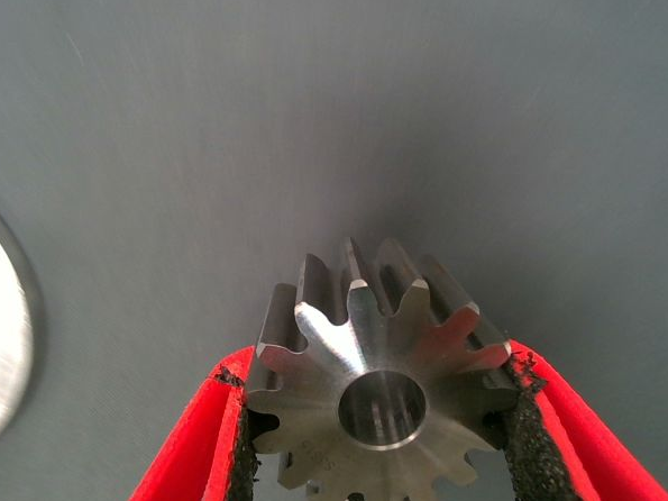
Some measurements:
what's the real distance the point at [147, 212] to the smaller gear at pixel [383, 382]
Tell me briefly.

Roughly 102mm in a straight line.

What distance is the smaller gear at pixel [383, 382] from the camera at? Answer in a sentence.

The camera is 81mm from the smaller gear at pixel [383, 382].

Along the viewing direction, how far away is the point at [606, 58]? Answer in a sentence.

The camera is 140mm from the point at [606, 58].

I need the depth offset of the point at [403, 42] relative to the point at [534, 457], please. Tell me briefly.

By about 64mm.

